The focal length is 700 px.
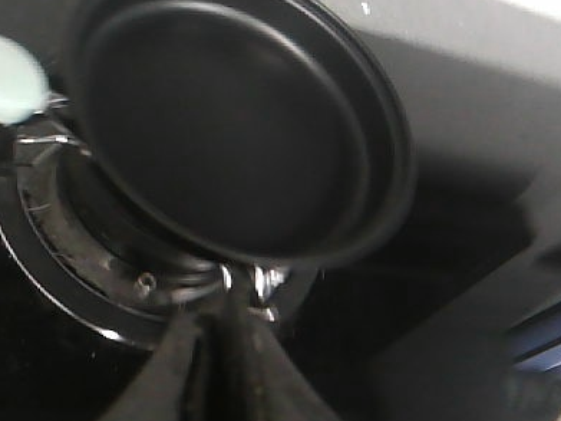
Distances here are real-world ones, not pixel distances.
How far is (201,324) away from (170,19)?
253mm

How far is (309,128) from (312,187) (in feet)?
0.123

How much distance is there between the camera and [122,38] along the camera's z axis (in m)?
0.316

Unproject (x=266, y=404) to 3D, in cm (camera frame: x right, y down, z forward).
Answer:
(-0.2, 2.4, 8.7)

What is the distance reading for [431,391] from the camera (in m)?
0.377

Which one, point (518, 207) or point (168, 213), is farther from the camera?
point (518, 207)

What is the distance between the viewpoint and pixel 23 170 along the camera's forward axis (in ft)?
1.022

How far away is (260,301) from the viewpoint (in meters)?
0.342

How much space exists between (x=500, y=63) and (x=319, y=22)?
29.1cm

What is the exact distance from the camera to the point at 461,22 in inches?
23.83

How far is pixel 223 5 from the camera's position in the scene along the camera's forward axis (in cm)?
35.0

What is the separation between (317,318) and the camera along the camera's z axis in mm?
369

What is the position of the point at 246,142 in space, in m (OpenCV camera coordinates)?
(-0.016, -0.031, 0.326)

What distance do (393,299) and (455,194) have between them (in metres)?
0.101

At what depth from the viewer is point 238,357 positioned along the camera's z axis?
0.103 metres

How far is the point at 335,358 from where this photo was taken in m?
0.362

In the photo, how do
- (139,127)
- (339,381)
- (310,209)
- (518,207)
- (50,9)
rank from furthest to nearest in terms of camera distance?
(518,207), (50,9), (339,381), (310,209), (139,127)

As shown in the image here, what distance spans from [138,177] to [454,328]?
21.6 cm

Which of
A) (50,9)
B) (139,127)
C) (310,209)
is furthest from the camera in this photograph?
(50,9)

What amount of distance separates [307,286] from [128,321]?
101 mm

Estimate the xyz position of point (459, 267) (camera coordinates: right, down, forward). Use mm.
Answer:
(106, 34, 431)

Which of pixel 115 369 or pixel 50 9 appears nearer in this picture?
pixel 115 369

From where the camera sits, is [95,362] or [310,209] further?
[310,209]
